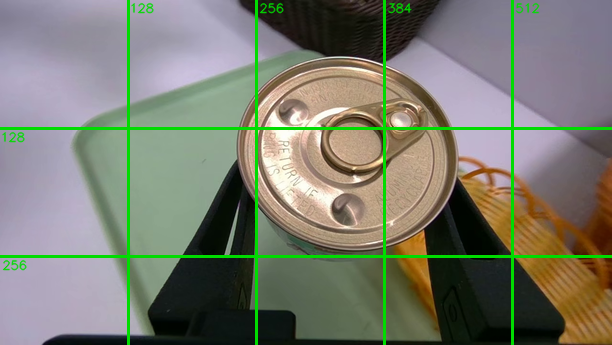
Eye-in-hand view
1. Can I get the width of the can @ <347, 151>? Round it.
~3 in
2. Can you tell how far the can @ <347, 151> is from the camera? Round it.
~4 in
